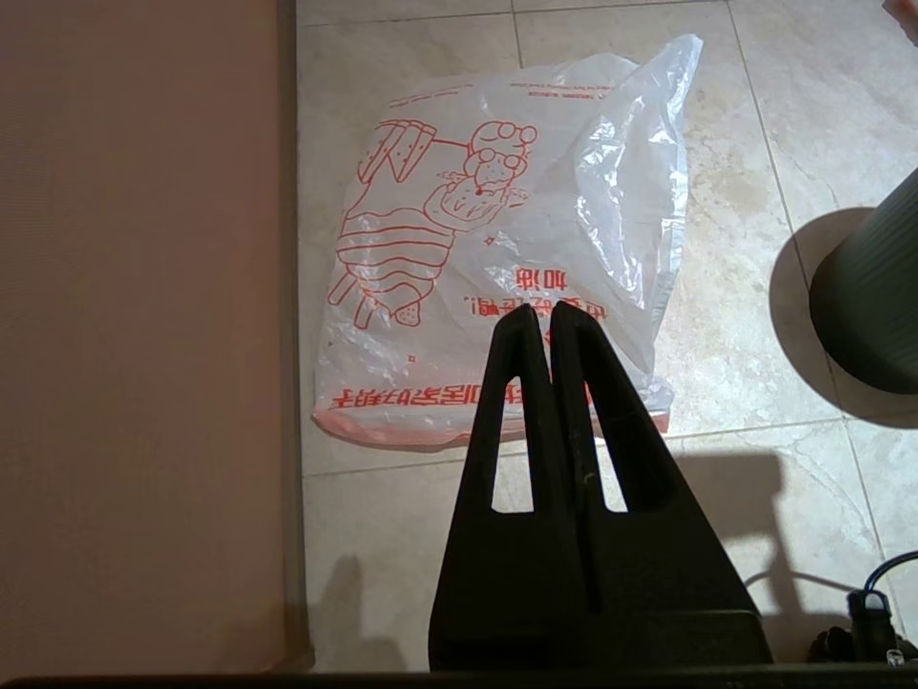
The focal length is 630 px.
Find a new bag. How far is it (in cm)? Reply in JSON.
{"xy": [498, 248], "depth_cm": 61.6}
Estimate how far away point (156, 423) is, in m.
0.41
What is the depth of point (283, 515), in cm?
65.5
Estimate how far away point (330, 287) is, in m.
0.70
